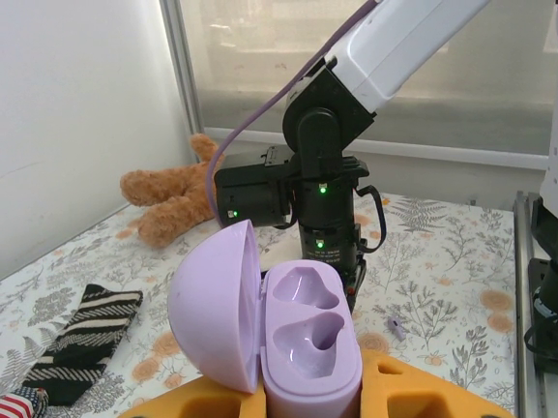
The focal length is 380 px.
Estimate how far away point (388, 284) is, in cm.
52.2
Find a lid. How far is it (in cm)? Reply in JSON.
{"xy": [214, 295], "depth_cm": 7.1}
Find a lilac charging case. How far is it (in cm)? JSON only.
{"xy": [286, 326], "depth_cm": 8.5}
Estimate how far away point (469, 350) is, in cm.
42.1
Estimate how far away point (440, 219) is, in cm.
66.2
